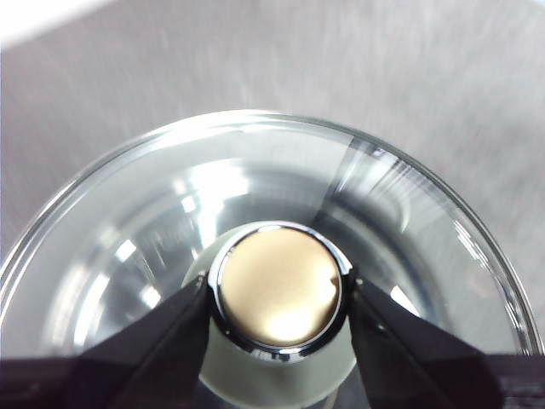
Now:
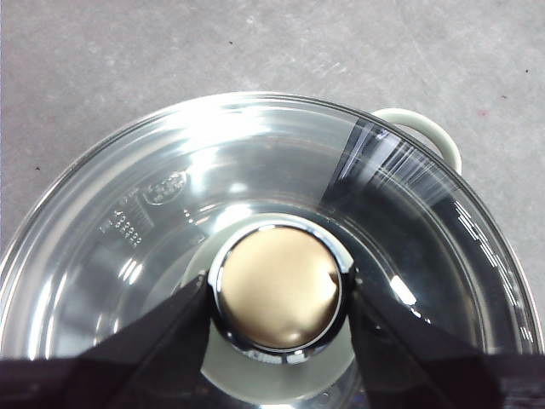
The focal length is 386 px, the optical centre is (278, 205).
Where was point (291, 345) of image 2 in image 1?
moved
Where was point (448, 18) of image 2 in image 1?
[410, 90]
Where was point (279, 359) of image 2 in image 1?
moved
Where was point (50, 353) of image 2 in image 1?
hidden
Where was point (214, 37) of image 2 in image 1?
[213, 109]
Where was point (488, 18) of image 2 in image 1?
[445, 89]
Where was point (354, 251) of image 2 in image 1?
hidden
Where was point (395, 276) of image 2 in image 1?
hidden
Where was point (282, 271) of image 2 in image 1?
moved
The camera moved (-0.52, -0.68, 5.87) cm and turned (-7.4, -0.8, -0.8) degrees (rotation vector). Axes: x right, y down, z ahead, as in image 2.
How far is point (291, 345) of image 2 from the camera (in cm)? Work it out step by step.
Match in image 1: it moved, so can't triangulate
Depth ≈ 10.6 cm
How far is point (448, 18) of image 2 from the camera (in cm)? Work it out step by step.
Match in image 1: (410, 90)
Lens distortion: small
With the camera's turn undone = (410, 90) rotated by (7.4, 0.8, 0.8) degrees = (425, 35)
Shift in x = 425 - 448 = -23 px
Pixels from centre = 425 - 278 = 147 px
Depth = (focal length × move right - pixels from centre × move ahead) / shift = (386 × (-0.52) - 147 × 5.87) / (-23) = (-200.72 - 862.89) / (-23) = -1063.61 / (-23) = 46.2 cm
